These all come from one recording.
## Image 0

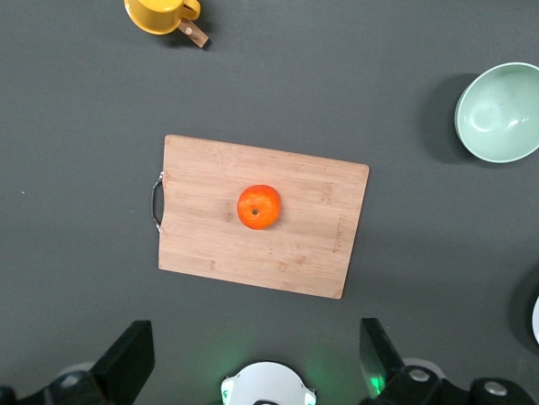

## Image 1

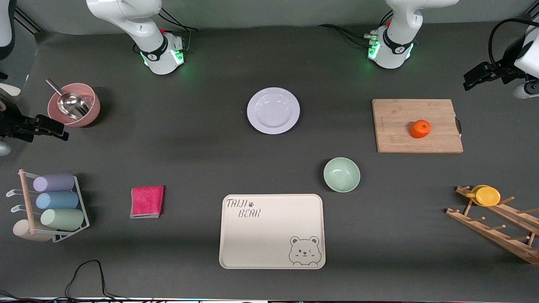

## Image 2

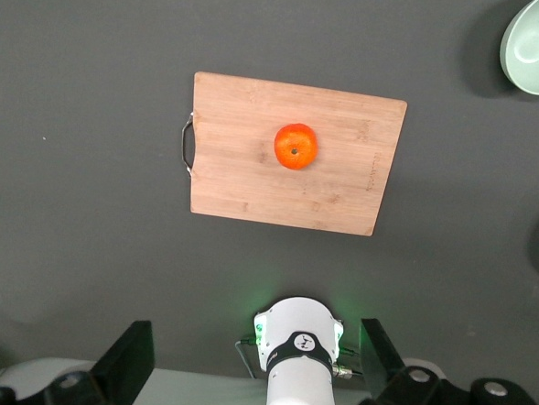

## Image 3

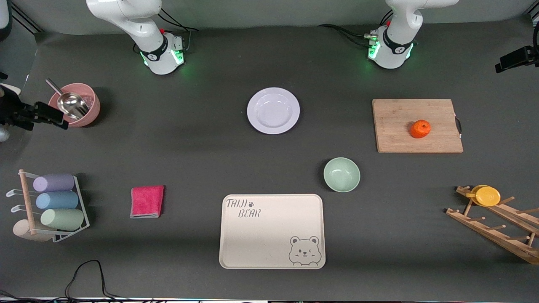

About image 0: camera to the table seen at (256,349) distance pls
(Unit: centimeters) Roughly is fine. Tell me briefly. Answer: Depth: 68 centimeters.
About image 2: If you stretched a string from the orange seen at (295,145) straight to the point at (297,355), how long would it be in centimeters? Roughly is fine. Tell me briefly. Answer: Close to 35 centimeters.
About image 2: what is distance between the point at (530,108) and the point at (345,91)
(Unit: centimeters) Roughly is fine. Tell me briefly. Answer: Around 29 centimeters, point to point.
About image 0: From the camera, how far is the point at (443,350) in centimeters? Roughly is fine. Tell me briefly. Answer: 64 centimeters.
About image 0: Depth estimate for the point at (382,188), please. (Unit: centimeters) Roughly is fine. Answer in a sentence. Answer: The camera is 58 centimeters from the point at (382,188).
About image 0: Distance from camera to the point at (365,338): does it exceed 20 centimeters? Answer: No.
